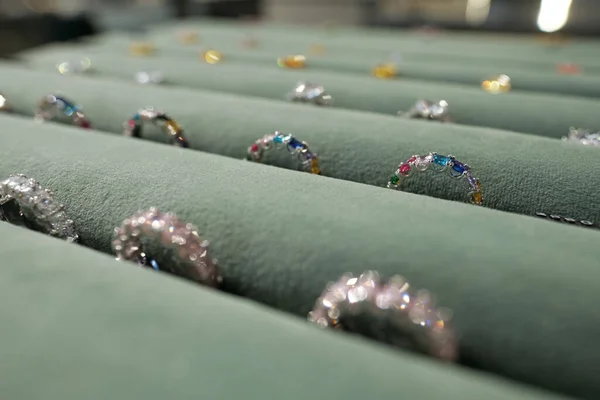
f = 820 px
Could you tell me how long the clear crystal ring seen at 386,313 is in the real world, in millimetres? 20 millimeters.
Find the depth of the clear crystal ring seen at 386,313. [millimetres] 118 millimeters.
